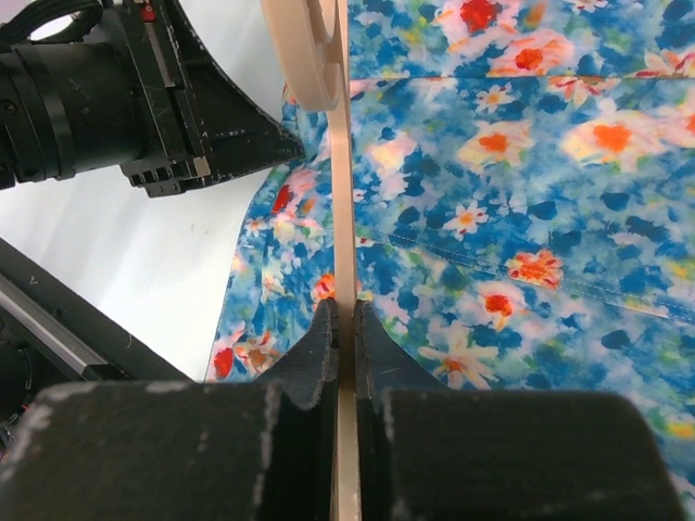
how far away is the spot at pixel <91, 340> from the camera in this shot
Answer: The depth is 35.3 centimeters.
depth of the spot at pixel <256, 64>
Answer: The depth is 32.8 centimeters.
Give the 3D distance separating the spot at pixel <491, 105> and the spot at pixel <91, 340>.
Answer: They're about 35.3 centimeters apart.
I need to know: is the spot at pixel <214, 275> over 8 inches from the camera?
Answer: yes
